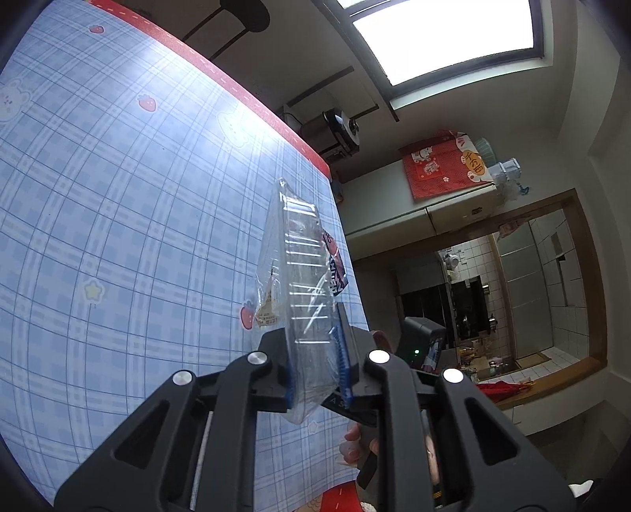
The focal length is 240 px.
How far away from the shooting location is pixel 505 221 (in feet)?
5.01

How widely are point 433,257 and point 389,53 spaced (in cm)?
261.2

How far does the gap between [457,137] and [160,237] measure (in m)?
1.81

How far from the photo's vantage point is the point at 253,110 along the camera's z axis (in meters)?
0.36

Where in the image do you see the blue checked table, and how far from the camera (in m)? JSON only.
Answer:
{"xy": [118, 196], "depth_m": 0.152}

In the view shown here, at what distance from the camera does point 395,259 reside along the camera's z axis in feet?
7.00

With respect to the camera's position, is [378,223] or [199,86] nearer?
[199,86]

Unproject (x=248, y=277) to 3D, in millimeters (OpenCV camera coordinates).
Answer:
(-74, 28, 261)

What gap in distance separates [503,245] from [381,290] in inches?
77.97

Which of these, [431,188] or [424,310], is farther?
[424,310]

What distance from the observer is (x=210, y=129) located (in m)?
0.26

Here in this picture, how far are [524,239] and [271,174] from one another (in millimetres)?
3757

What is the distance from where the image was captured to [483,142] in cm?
126.9

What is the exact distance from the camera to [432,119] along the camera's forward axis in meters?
1.35

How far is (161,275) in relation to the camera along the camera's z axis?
6.91 inches

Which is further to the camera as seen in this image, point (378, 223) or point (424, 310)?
point (424, 310)

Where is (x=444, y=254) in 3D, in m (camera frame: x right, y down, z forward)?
(1.946, 0.029, 3.326)

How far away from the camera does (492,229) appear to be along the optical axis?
1643mm

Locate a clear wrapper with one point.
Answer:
[299, 271]
